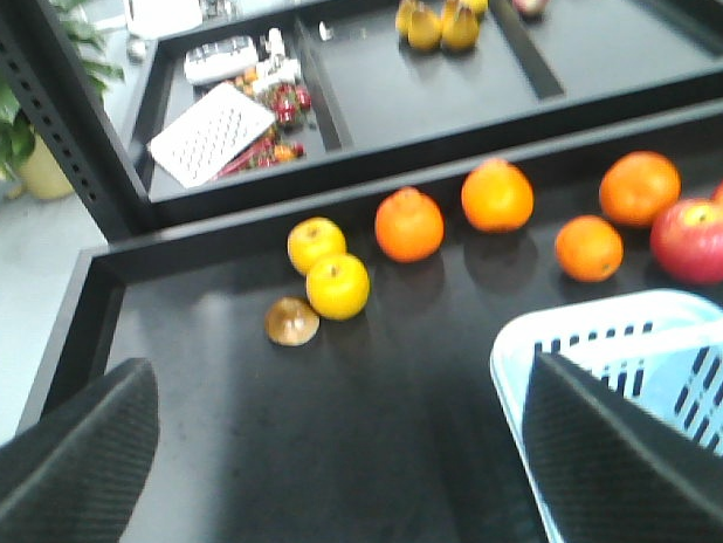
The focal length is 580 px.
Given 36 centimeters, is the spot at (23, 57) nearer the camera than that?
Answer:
no
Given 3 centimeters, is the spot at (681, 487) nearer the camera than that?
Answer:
no
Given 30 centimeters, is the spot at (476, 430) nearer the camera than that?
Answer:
no
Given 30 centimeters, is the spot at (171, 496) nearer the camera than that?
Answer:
no
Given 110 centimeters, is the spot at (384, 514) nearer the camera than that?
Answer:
yes
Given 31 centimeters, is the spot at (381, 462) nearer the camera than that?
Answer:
no
